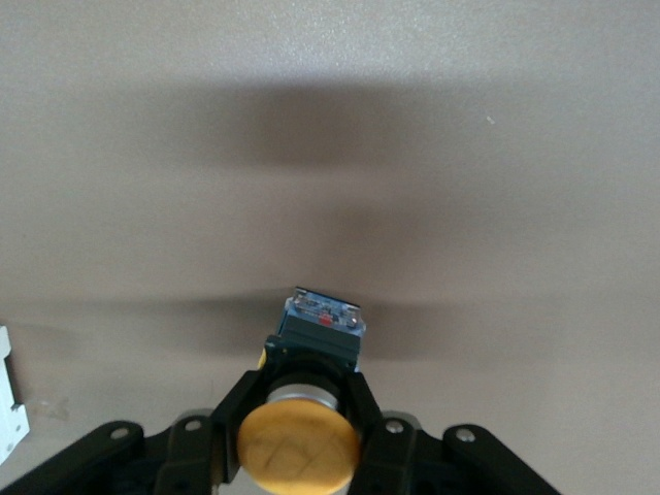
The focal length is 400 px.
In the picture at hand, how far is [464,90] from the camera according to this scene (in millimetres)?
151

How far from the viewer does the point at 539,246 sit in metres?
0.17

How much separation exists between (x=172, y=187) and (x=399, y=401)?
153 millimetres

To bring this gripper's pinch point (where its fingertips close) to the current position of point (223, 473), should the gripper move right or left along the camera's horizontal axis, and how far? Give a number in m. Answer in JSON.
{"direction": "left", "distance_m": 0.023}

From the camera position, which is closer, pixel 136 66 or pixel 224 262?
pixel 136 66

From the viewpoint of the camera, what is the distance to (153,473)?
10.2 cm

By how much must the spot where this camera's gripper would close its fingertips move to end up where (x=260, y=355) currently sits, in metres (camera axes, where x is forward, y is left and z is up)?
(0.035, 0.025, 0.007)

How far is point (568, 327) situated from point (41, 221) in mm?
247

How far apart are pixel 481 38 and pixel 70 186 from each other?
175mm

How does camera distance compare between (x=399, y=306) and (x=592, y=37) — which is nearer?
(x=592, y=37)

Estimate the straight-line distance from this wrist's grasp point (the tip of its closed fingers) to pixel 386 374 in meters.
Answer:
0.05

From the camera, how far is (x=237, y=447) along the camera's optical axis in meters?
0.12

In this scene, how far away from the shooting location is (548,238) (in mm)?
172

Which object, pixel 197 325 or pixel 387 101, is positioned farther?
pixel 197 325

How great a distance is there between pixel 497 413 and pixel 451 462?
11.9 cm

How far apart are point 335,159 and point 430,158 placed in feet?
0.13

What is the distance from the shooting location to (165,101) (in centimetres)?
15.5

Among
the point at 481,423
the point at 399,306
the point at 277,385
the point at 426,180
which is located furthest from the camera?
the point at 481,423

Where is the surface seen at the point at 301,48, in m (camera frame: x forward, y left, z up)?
(0.147, 0.011, 0.074)

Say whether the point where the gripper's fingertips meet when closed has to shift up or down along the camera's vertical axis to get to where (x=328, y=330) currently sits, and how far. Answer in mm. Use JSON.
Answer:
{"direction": "up", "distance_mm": 27}

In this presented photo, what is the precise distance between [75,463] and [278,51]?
14.2 cm

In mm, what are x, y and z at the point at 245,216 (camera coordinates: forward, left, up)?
(172, 37, 14)

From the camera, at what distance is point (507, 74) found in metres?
0.15

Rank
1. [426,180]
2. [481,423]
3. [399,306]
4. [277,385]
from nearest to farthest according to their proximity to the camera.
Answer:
[277,385] < [426,180] < [399,306] < [481,423]

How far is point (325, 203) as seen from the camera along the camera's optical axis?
169 millimetres

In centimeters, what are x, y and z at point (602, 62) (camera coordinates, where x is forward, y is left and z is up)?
(14.6, -10.0, 6.9)

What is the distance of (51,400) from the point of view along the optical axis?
0.21m
